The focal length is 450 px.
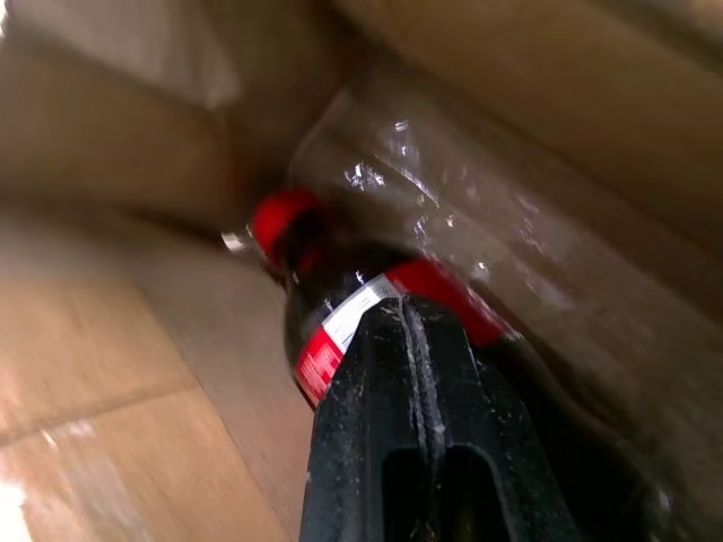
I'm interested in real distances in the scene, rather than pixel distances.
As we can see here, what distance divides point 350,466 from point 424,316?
0.03 metres

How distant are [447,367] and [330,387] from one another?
1.8cm

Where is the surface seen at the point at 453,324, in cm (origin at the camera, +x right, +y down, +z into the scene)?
(1.7, 0.9, 7.7)

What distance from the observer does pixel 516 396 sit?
0.07 metres

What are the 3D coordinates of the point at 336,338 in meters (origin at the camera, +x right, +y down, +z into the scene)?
(-0.005, 0.018, 0.116)

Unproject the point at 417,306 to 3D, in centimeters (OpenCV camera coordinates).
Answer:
(1.1, 0.7, 8.3)

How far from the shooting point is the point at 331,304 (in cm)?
12.7

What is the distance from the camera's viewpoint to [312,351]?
12.2 centimetres

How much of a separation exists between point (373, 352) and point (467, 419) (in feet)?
0.06

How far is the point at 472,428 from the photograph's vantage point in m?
0.06

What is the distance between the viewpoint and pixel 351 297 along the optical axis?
121 mm

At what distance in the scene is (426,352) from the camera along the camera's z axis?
71mm

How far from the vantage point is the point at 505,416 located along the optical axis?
2.54 inches

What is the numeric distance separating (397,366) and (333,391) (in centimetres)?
1.0

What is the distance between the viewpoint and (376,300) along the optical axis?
0.12 meters

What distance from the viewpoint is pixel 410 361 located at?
0.228 ft
